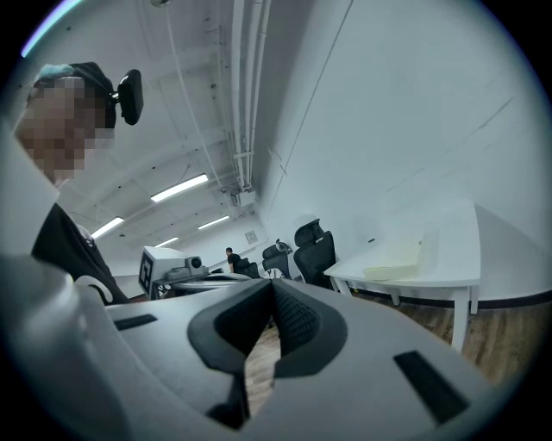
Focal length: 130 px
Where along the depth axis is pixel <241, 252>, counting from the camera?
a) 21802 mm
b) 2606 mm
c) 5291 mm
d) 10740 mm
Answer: c)
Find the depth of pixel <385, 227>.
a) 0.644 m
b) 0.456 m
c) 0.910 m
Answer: c)
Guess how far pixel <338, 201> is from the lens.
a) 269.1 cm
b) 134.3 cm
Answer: b)
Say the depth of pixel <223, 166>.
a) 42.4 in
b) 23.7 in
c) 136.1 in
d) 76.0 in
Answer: c)
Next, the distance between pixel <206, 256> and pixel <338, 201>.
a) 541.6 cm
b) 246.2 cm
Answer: a)
